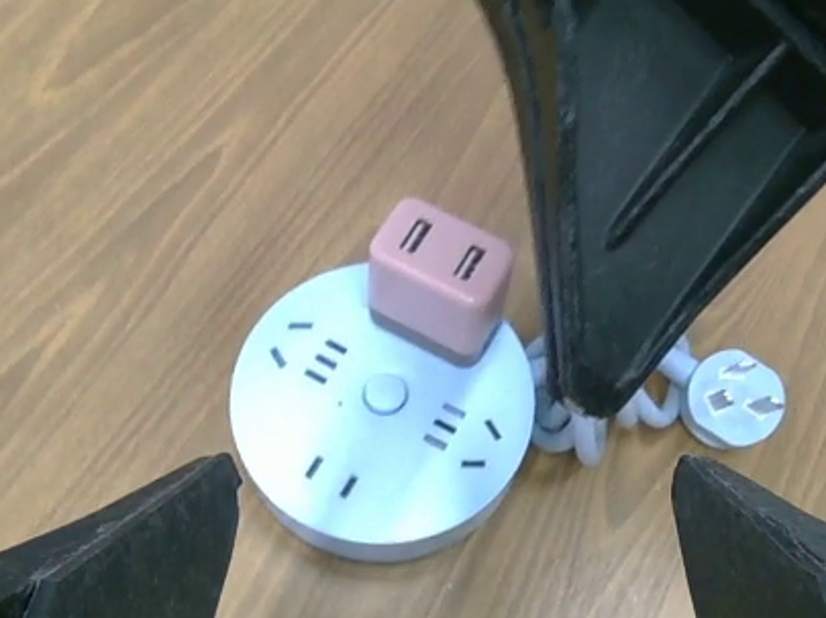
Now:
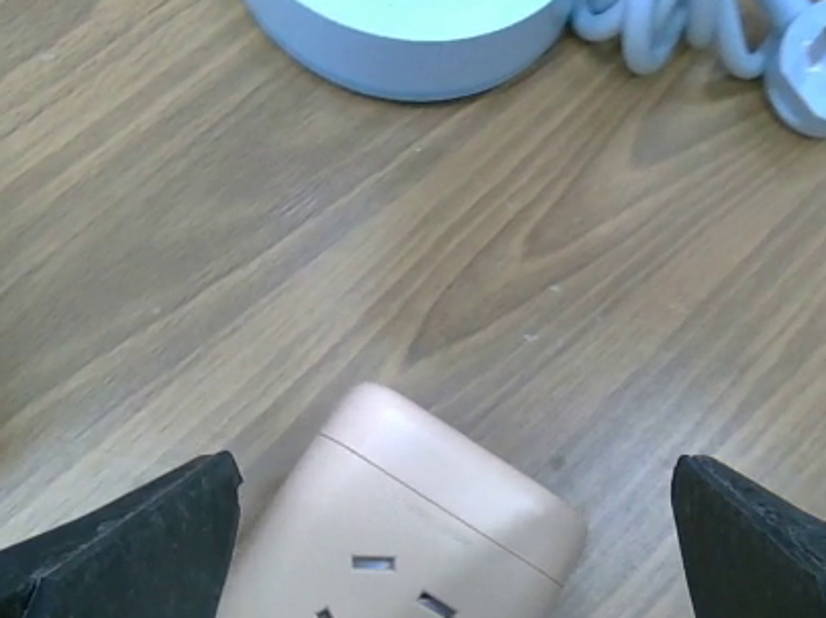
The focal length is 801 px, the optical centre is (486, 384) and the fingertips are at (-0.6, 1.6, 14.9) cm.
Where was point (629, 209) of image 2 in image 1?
[621, 565]
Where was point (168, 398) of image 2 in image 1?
out of view
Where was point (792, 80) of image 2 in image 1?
[705, 425]
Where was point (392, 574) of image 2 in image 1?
out of view
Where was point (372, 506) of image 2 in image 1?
out of view
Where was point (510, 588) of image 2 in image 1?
out of view
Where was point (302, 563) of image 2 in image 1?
out of view
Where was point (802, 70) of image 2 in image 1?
[710, 415]
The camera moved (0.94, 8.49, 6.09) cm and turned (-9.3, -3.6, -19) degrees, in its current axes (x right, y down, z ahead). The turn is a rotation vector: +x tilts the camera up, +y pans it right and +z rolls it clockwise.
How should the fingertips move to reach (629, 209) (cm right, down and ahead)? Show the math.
Match in image 1: (621, 565)
Lens distortion: small
Corrected for the turn = (621, 565) rotated by (9.3, 3.6, 19) degrees = (624, 477)
Shift in y = 477 - 209 = 268 px
Pixels from centre = 477 - 384 = 93 px
Depth = (focal length × move down - pixels from centre × move ahead) / shift = (801 × 8.49 - 93 × 6.09) / 268 = (6800.49 - 566.37) / 268 = 6234.12 / 268 = 23.3 cm
Right of the camera = (x - centre x) × depth / focal length = (629 - 486) × 23.3 / 801 = 4.2 cm
Down from the camera = (y - centre y) × depth / focal length = (209 - 384) × 23.3 / 801 = -5.1 cm
From the fingertips = (right, down, depth) - fingertips = (4.2, -5.1, 23.3) - (-0.6, 1.6, 14.9) = (4.8, -6.7, 8.4) cm
Would the fingertips close on that exact spot? no
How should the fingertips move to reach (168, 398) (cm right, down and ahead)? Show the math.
Match in image 1: out of view, so can't triangulate
Depth ≈ 19.7 cm
Right of the camera = (x - centre x) × depth / focal length = (168 - 486) × 19.7 / 801 = -7.8 cm
Down from the camera = (y - centre y) × depth / focal length = (398 - 384) × 19.7 / 801 = 0.3 cm
From the fingertips = (right, down, depth) - fingertips = (-7.8, 0.3, 19.7) - (-0.6, 1.6, 14.9) = (-7.2, -1.3, 4.8) cm
Would the fingertips close on that exact spot? no
